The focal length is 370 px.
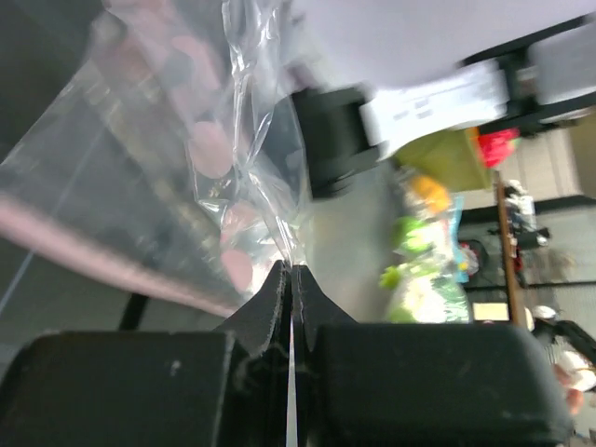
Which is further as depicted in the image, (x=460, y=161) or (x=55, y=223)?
(x=460, y=161)

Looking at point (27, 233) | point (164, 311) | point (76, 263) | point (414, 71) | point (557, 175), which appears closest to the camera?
point (27, 233)

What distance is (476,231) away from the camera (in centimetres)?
348.9

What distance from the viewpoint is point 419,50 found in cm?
55.4

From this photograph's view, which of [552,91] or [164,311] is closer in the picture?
[164,311]

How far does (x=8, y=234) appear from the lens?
8.37 inches

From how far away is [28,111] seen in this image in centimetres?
23.1

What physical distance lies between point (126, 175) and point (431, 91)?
0.887 feet

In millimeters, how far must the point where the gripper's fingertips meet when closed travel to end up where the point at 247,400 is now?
96

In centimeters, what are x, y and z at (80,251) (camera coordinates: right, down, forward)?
(-14.6, 1.8, 24.2)

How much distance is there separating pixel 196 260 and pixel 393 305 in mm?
376

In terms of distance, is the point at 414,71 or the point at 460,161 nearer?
the point at 414,71

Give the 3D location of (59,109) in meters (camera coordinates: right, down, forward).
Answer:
(-0.162, -0.079, 0.245)

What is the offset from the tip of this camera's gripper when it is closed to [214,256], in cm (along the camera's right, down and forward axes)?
(-6.8, 0.8, 16.2)

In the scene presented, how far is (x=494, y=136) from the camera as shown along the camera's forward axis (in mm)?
665

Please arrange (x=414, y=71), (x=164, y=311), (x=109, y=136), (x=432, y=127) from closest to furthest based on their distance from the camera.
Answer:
(x=109, y=136)
(x=164, y=311)
(x=432, y=127)
(x=414, y=71)

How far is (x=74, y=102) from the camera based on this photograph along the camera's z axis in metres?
0.252

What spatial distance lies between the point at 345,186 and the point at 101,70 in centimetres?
20.4

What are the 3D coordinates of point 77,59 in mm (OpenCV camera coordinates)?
(-161, -121, 263)

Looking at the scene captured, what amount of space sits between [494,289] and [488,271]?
181mm

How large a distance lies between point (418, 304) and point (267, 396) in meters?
0.549

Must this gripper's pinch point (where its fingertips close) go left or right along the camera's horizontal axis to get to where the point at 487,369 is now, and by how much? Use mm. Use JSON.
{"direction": "right", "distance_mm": 20}

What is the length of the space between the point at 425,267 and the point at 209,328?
0.425 m

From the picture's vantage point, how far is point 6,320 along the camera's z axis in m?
0.206

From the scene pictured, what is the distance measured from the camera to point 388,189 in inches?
29.01

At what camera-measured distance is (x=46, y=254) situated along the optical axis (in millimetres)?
227

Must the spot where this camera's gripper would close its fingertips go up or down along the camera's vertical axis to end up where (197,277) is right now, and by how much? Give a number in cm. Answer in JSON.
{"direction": "down", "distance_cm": 2.5}
